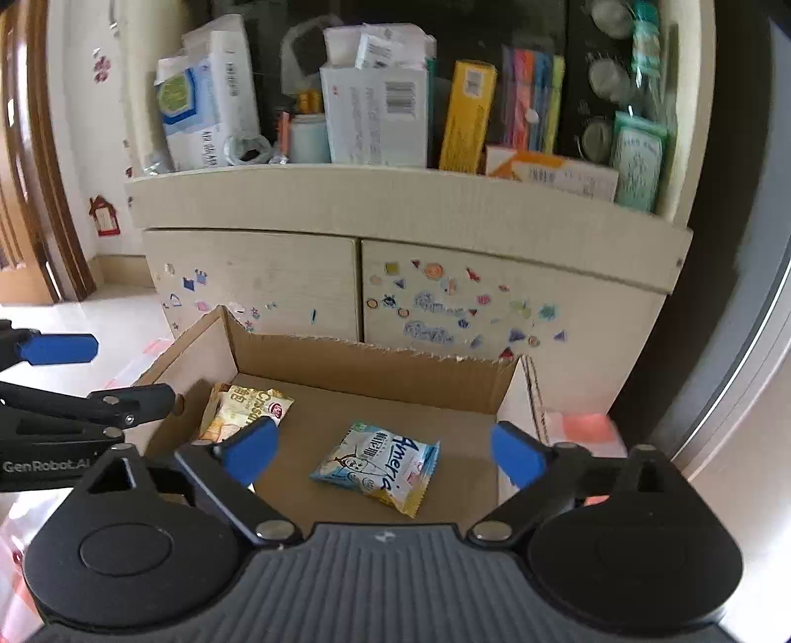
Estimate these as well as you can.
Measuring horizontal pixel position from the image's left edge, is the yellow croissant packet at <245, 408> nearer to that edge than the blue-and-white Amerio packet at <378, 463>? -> yes
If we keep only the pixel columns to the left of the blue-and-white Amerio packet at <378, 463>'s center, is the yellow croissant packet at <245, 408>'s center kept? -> yes
